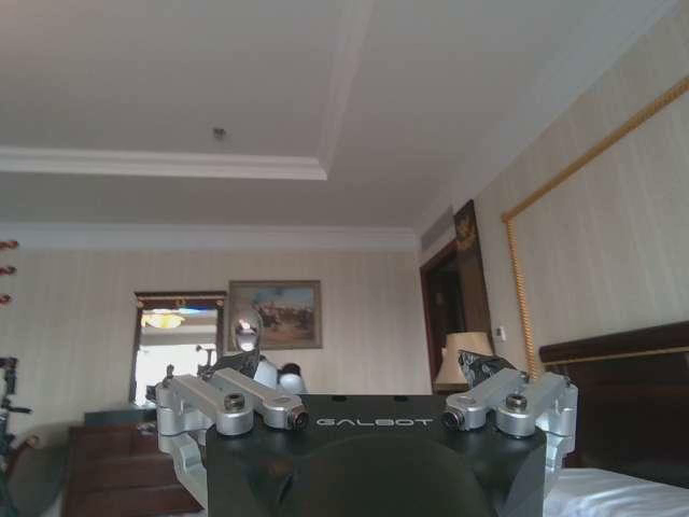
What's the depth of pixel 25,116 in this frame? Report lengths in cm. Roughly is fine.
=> 242 centimeters
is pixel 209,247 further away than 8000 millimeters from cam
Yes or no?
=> no
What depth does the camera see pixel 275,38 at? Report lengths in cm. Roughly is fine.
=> 197 centimeters
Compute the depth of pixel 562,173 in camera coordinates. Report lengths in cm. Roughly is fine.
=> 201 centimeters
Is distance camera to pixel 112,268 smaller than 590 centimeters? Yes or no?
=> yes
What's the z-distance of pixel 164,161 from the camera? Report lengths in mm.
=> 2869 millimeters
